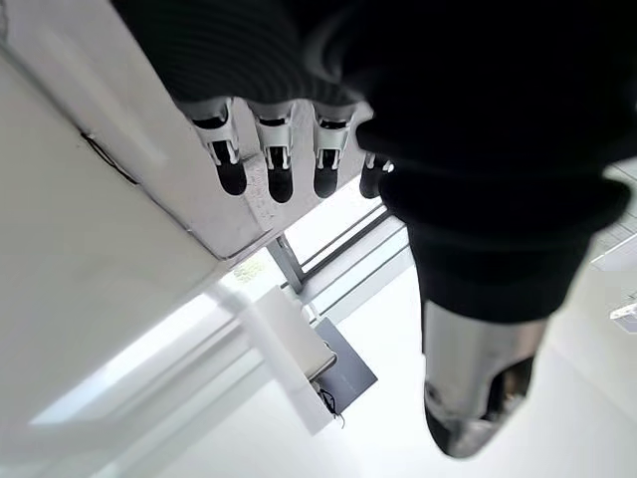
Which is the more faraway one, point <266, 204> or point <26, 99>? point <266, 204>
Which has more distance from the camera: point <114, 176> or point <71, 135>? point <114, 176>
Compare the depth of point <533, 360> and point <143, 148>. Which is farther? point <143, 148>
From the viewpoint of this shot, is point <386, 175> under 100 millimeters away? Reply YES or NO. YES
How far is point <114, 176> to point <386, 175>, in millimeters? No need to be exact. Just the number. 565
